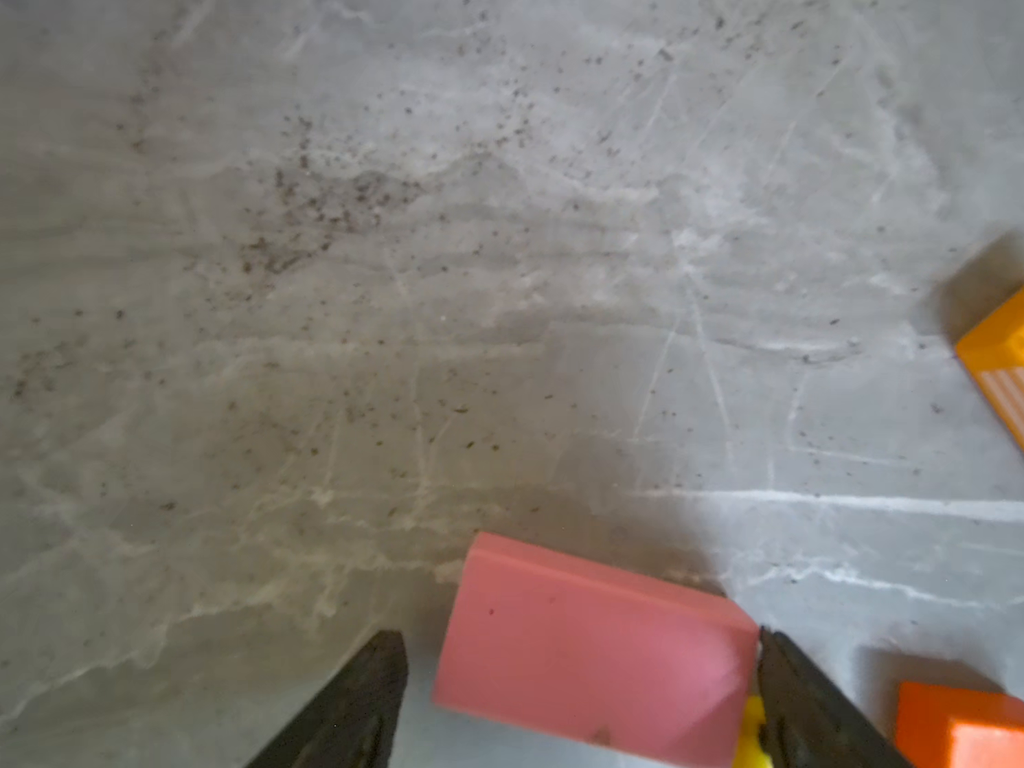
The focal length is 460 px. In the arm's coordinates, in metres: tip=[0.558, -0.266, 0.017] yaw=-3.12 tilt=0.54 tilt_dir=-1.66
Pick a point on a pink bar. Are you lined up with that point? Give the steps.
Pink bar: pixel (584, 670)
Going straight down, the gripper lands at: (570, 659)
Gap right in the picture ≈ 0.002 m
Gap up in the picture ≈ 0.004 m
Picture right, in the arm's axes = (cos(yaw), sin(yaw)) = (cos(-3.12), sin(-3.12)) = (-1.000, -0.022)
Picture up, in the arm's axes = (-sin(yaw), cos(yaw)) = (0.022, -1.000)
Move = gap right · picture right + gap up · picture up = 0.002 · (-1.000, -0.022) + 0.004 · (0.022, -1.000) = (-0.002, -0.004) m
Target = tip + move = (0.558, -0.266) + (-0.002, -0.004) = (0.556, -0.270) m
Distance to move = √((-0.002)² + (-0.004)²) = 0.004 m
Lined up (within 0.02 m)? 0.004 < 0.02, so yes
